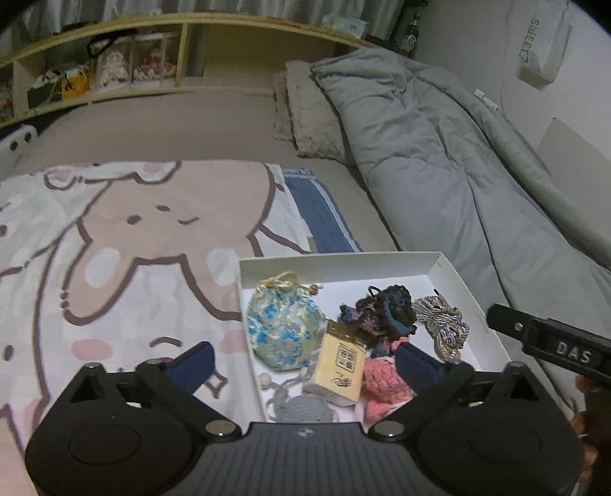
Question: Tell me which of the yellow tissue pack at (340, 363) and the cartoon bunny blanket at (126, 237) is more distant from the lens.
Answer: The cartoon bunny blanket.

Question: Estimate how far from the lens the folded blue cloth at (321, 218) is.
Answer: 459 mm.

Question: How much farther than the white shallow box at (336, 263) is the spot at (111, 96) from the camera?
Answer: 310 mm.

